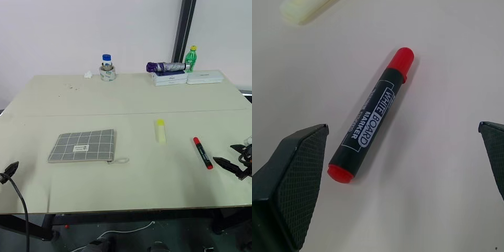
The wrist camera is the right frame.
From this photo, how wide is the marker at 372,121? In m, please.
0.018

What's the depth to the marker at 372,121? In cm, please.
15.7

